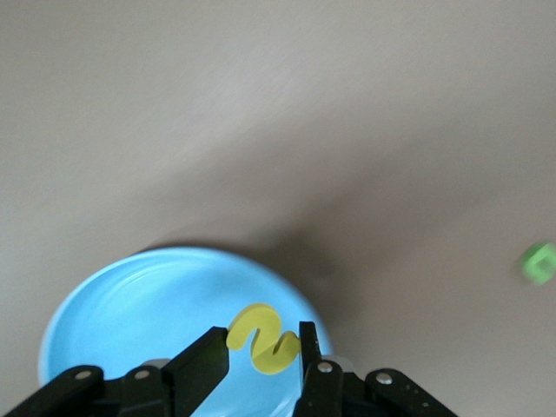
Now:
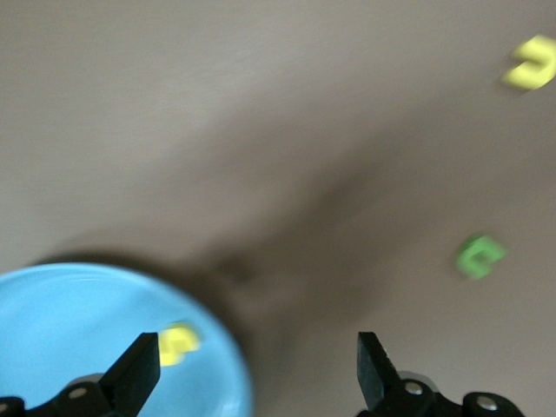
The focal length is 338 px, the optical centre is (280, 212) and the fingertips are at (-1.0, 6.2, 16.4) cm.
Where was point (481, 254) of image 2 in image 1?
[545, 260]
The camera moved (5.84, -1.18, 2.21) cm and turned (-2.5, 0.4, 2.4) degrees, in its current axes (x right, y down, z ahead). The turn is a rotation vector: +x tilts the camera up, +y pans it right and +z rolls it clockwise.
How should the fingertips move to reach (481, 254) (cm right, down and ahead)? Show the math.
In image 1: (545, 260)
Lens distortion: small
With the camera's turn undone = (545, 260) rotated by (2.5, -0.4, -2.4) degrees = (541, 234)
Shift in x = 541 - 481 = 60 px
Pixels from centre = 541 - 280 = 261 px
Depth = (focal length * move right - pixels from centre * move ahead) / shift = (338 * 5.84 - 261 * 2.21) / 60 = (1973.92 - 576.81) / 60 = 1397.11 / 60 = 23.3 cm
Right of the camera = (x - centre x) * depth / focal length = (481 - 280) * 23.3 / 338 = 13.9 cm
Down from the camera = (y - centre y) * depth / focal length = (254 - 212) * 23.3 / 338 = 2.9 cm
From the fingertips = (right, down, depth) - fingertips = (13.9, 2.9, 23.3) - (-1.0, 6.2, 16.4) = (14.9, -3.3, 6.9) cm
Is that point where the fingertips would close? no
